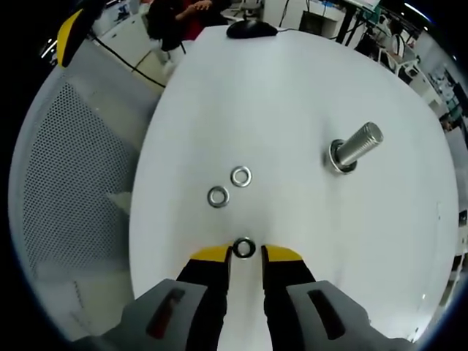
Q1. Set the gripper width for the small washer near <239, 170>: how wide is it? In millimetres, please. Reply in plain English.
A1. The small washer near <239, 170> has a width of 19 mm.

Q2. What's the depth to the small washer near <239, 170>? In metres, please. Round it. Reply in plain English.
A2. Along the camera's viewing axis, the small washer near <239, 170> is 0.14 m out.

